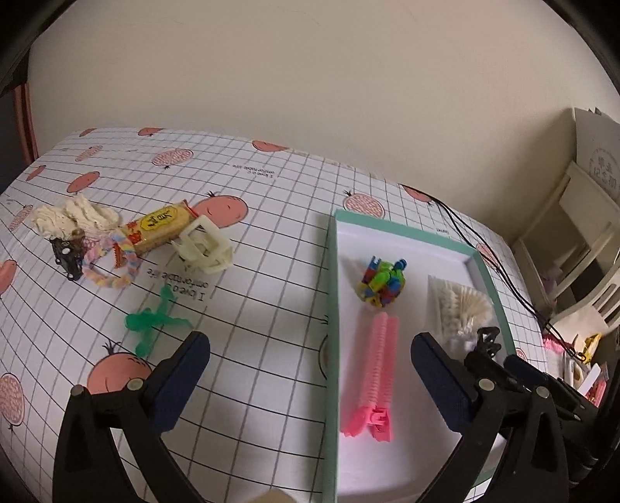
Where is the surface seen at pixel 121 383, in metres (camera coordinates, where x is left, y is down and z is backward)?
(0.146, 0.091, -0.125)

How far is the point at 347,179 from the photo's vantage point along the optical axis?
373mm

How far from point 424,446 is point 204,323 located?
217mm

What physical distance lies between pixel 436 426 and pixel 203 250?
262 mm

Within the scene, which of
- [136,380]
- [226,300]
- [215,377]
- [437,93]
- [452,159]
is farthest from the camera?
[452,159]

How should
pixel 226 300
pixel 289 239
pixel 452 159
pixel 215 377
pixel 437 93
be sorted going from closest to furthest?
pixel 215 377 → pixel 226 300 → pixel 289 239 → pixel 437 93 → pixel 452 159

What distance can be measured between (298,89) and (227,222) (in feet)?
0.999

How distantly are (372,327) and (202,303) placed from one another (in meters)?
0.146

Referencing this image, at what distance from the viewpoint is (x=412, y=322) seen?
21.9 centimetres

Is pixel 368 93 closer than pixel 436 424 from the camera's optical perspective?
No

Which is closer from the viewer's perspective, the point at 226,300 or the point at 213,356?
the point at 213,356

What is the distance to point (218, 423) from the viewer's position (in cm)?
13.3

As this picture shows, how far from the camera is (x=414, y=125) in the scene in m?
0.361

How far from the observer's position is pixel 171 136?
37.1 centimetres

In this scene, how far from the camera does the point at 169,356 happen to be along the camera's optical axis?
15.3 centimetres

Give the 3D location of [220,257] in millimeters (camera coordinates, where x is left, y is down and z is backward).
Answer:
(75, -7, -194)

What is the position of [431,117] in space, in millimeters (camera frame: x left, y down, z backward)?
(-230, -281, -340)

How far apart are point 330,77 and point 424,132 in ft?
0.671

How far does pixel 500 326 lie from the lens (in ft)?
0.725

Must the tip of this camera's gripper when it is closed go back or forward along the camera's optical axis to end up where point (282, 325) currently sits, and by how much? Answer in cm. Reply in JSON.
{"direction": "forward", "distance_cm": 6.3}

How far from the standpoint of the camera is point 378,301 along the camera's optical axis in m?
0.215

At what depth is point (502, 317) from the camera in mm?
222

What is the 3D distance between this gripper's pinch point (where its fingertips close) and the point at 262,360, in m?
0.066

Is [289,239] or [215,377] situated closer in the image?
[215,377]

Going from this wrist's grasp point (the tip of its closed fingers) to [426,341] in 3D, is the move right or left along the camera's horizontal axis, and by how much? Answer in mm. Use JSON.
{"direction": "right", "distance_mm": 52}

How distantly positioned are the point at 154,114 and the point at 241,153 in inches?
12.22

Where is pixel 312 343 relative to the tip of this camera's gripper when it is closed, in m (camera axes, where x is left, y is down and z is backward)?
(-0.003, 0.029, -0.059)
